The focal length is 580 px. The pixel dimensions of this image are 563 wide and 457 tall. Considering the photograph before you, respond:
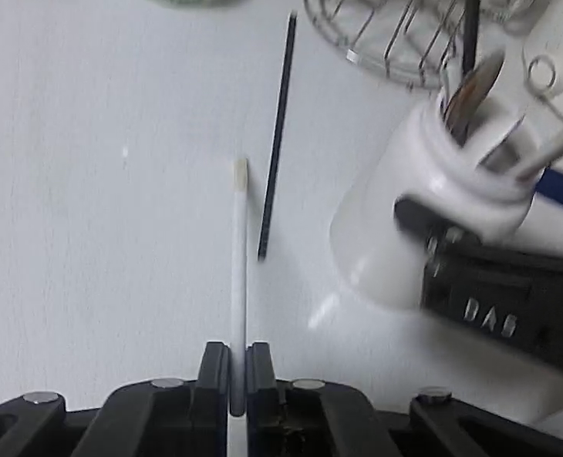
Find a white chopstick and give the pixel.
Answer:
(239, 263)

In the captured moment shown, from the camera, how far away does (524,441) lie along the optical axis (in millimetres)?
82

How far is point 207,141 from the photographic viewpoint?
39.3 centimetres

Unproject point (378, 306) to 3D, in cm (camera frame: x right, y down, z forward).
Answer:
(6.1, 4.9, 36.4)

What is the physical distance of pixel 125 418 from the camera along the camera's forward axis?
0.09 m

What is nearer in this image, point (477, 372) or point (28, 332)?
point (28, 332)

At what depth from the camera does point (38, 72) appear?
0.38 meters

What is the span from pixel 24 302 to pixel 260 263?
0.14 metres

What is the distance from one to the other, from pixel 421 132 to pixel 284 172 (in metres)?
0.13

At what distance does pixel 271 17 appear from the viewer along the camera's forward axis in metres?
0.49

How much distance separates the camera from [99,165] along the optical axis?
35.8cm

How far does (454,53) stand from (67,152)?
1.230 ft

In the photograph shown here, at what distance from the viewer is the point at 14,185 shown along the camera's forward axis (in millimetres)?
332

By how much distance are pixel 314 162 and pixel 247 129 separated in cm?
5.3

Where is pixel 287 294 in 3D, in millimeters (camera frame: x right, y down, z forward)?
(4, 39, 349)

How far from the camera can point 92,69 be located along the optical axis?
398mm

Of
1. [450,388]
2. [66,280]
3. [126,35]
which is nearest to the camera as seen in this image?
[66,280]
